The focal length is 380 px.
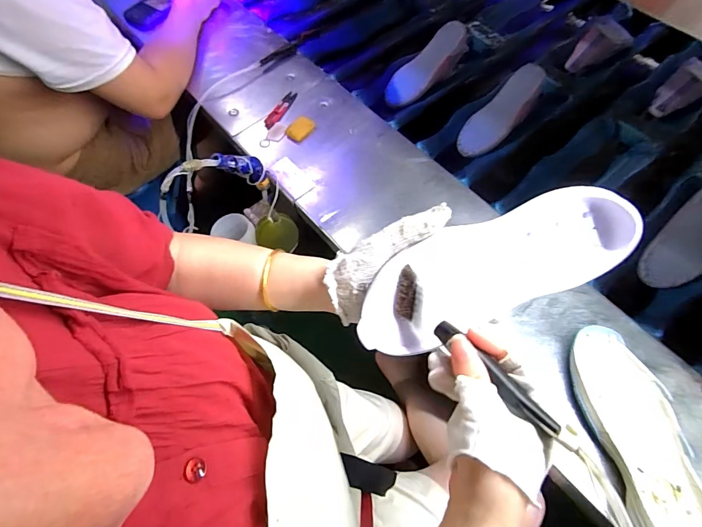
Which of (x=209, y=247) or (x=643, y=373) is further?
(x=643, y=373)

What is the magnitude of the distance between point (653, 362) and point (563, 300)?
0.440ft

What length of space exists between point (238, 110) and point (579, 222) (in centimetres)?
66.1

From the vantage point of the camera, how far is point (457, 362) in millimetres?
263

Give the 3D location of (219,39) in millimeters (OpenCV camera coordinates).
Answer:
(-295, -502, 855)

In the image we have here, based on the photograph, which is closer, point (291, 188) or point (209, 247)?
point (209, 247)

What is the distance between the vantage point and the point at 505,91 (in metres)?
0.760

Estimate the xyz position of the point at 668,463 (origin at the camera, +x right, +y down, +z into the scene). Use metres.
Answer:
(0.370, 0.233, 0.444)

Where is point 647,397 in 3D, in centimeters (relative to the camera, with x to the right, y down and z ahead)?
(36.8, 16.7, 47.3)

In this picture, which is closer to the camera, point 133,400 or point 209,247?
point 133,400

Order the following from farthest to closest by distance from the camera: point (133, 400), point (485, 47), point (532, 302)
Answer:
point (485, 47), point (532, 302), point (133, 400)

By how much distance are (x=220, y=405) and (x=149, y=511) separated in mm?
65

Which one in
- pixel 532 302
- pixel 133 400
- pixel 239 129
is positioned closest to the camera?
pixel 133 400

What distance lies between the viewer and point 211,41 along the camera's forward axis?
0.856 m

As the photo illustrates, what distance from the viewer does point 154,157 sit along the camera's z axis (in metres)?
0.896

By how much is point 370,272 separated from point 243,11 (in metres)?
0.888

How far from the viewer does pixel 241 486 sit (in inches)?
9.18

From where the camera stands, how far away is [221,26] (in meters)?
0.876

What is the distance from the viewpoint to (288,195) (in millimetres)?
656

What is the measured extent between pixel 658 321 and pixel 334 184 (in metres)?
0.552

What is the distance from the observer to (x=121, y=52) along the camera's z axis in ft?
2.007

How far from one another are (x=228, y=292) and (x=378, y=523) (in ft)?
1.089

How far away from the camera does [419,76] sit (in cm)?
81.8
